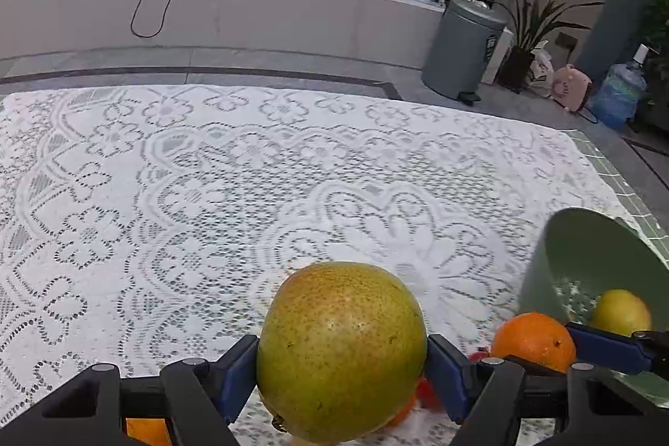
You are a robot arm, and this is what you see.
What width must the gripper clear to close on the big green pear (mm)?
Answer: About 60 mm.
